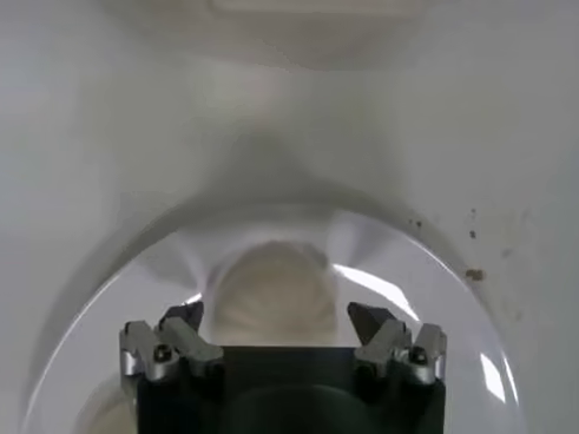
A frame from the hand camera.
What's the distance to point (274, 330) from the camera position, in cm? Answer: Roughly 24.9 cm.
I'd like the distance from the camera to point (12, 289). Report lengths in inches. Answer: Roughly 8.7 in.
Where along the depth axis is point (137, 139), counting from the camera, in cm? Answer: Roughly 24.4 cm.
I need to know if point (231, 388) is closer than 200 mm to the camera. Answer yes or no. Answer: Yes.
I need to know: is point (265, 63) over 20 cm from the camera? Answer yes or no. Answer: Yes.
